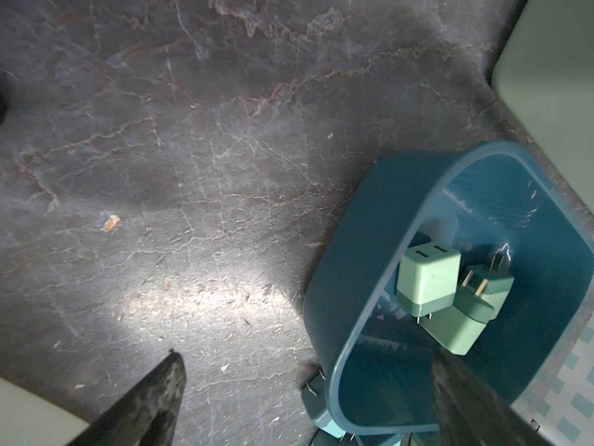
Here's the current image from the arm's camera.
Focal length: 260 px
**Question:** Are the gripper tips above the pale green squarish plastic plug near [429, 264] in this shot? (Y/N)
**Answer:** N.

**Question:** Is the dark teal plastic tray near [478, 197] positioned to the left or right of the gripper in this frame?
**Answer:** Right.

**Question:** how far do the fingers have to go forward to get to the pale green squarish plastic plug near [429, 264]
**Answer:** Approximately 9.3 centimeters.

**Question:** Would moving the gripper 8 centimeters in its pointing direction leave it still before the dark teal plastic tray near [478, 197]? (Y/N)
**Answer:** Y.

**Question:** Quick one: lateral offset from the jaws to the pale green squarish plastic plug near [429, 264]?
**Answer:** Right: 8.9 centimeters.

